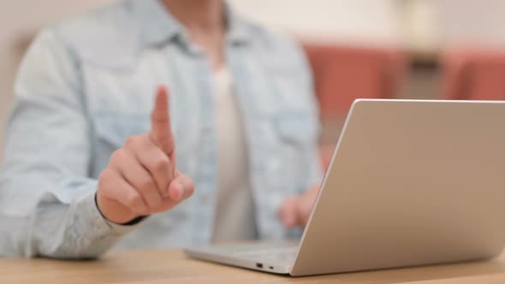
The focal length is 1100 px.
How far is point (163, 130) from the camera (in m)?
0.979
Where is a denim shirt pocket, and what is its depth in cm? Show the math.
Pixel: (292, 149)
Opposite edges: (288, 193), (296, 109)
Size in pixels = sqrt((296 - 288)^2 + (193 - 109)^2) = 84 px
Actual size: about 12.7 cm
Distance = focal length * actual size / size in pixels = 1100 * 12.7 / 84 = 166.3 cm
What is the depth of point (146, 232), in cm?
146.2
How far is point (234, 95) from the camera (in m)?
1.616
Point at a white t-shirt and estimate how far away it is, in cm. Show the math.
Pixel: (231, 167)
Opposite edges: (224, 68), (236, 239)
Size in pixels = sqrt((236 - 224)^2 + (239 - 68)^2) = 171 px
Actual size: about 24.7 cm
Distance = focal length * actual size / size in pixels = 1100 * 24.7 / 171 = 158.9 cm
